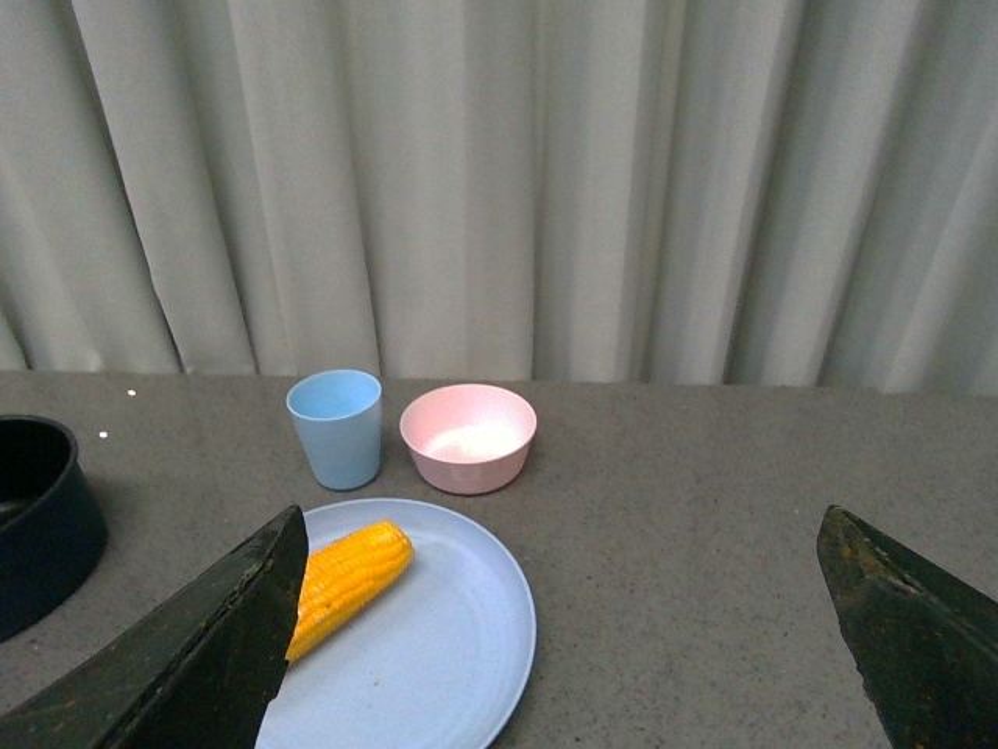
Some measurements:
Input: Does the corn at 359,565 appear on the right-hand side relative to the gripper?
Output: No
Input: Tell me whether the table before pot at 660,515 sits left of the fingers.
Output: No
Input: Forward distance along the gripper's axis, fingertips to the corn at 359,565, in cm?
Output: 21.3 cm
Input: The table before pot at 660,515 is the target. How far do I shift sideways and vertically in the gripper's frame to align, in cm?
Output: Right 12.2 cm / down 27.8 cm
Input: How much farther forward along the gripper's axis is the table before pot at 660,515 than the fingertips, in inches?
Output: 12.1 in
